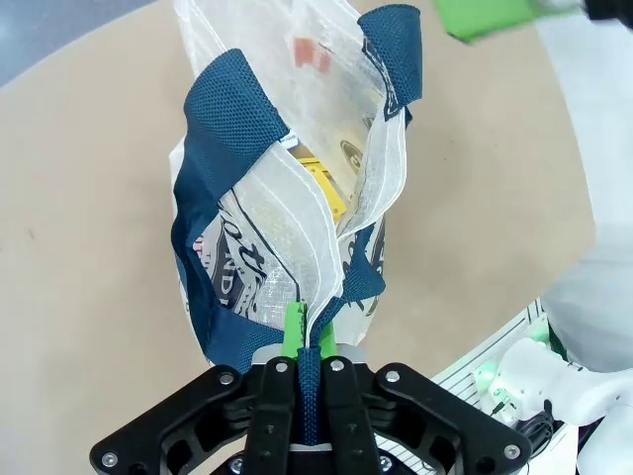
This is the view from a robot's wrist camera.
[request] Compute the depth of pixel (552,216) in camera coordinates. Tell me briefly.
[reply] In camera coordinates, pixel (552,216) has a depth of 54.5 centimeters.
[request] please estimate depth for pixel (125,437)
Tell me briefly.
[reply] Along the camera's viewing axis, pixel (125,437) is 7.8 centimeters out.
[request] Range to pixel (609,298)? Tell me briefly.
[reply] Pixel (609,298) has a depth from the camera of 65.8 centimeters.
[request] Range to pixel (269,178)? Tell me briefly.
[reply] Pixel (269,178) lies at roughly 14.0 centimeters from the camera.
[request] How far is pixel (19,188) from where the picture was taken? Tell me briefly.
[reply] Pixel (19,188) lies at roughly 30.6 centimeters from the camera.
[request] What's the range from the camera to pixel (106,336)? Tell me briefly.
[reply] Measured from the camera, pixel (106,336) is 34.4 centimeters away.
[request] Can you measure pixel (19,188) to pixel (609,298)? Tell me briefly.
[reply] From pixel (19,188) to pixel (609,298) it is 114.4 centimeters.
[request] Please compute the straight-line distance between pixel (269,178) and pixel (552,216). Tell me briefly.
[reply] The actual distance between pixel (269,178) and pixel (552,216) is close to 61.1 centimeters.
